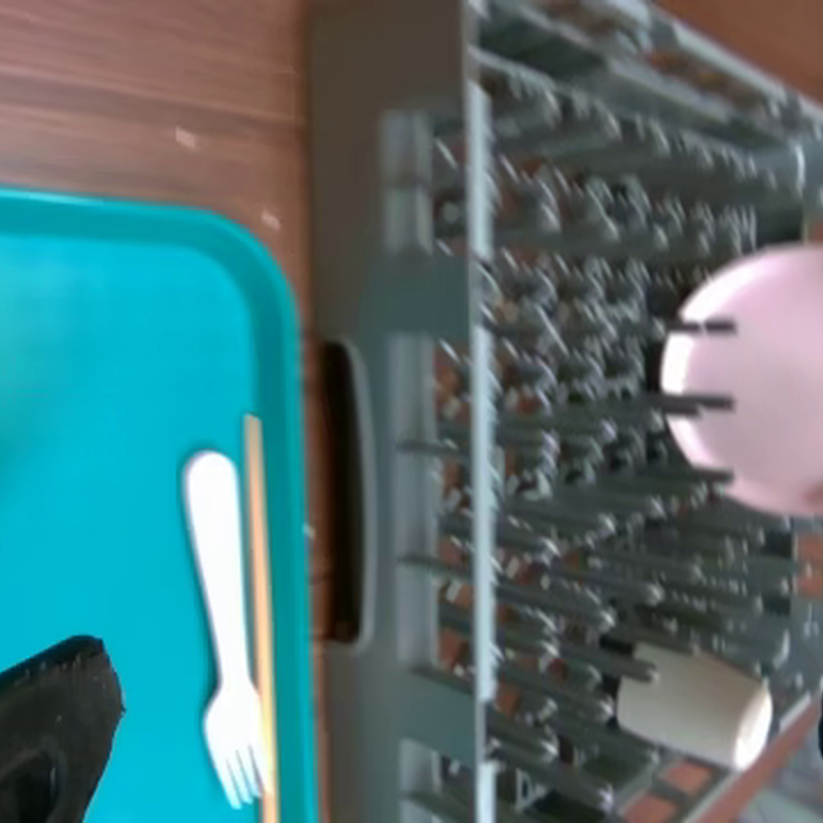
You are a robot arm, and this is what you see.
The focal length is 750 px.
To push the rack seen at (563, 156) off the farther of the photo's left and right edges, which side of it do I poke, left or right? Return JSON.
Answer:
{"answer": "right"}
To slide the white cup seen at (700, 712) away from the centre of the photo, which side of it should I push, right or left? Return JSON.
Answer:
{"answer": "left"}
